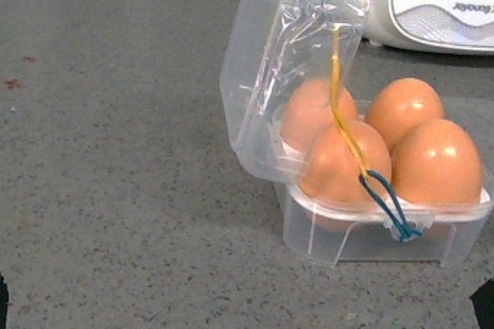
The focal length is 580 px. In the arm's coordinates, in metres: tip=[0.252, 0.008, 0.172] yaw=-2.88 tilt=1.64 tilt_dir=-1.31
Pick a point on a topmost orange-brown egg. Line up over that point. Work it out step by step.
Topmost orange-brown egg: pixel (408, 104)
Where the gripper would land: below the picture
Gap right in the picture ≈ 0.103 m
Gap up in the picture ≈ 0.193 m
Picture right, in the arm's axes = (cos(yaw), sin(yaw)) = (cos(-2.88), sin(-2.88)) = (-0.966, -0.259)
Picture up, in the arm's axes = (-sin(yaw), cos(yaw)) = (0.259, -0.966)
Move = gap right × picture right + gap up × picture up = 0.103 × (-0.966, -0.259) + 0.193 × (0.259, -0.966) = (-0.050, -0.213) m
New position = tip + move = (0.252, 0.008) + (-0.050, -0.213) = (0.202, -0.205) m
Length of the move = √((-0.050)² + (-0.213)²) = 0.219 m
Lined up before moving (within 0.02 m)? 0.219 ≥ 0.02, so no
